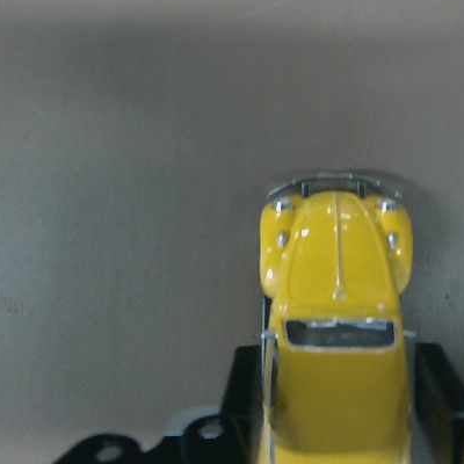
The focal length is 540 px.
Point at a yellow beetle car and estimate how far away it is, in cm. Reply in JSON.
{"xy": [334, 231], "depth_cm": 15.8}
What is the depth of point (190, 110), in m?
0.19
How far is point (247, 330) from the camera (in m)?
0.18
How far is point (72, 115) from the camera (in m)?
0.19
